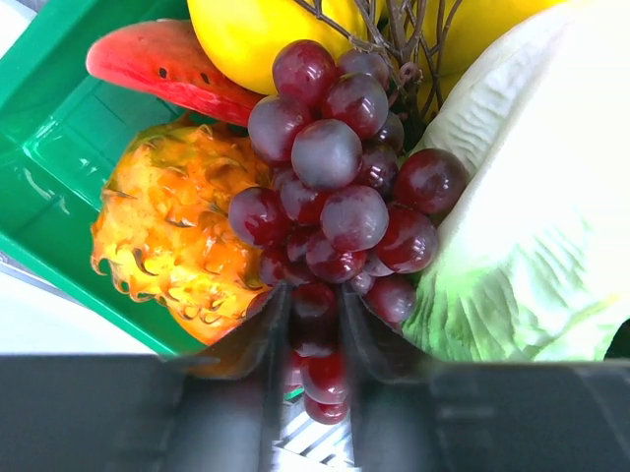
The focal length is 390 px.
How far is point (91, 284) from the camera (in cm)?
22.3
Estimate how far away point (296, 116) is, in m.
0.113
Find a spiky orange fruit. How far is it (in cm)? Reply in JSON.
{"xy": [167, 236], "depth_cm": 15.8}
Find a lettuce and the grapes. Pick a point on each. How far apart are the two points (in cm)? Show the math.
Lettuce: pixel (532, 216), depth ≈ 10.2 cm
Grapes: pixel (330, 187), depth ≈ 10.9 cm
Difference across the image ≈ 5.4 cm
Depth difference = 10.9 - 10.2 = 0.7 cm
Distance = √(difference across the image² + depth difference²) = √(5.4² + 0.7²) = 5.4 cm
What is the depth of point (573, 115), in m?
0.089
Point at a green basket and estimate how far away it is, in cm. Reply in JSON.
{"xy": [49, 118], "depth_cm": 22.6}
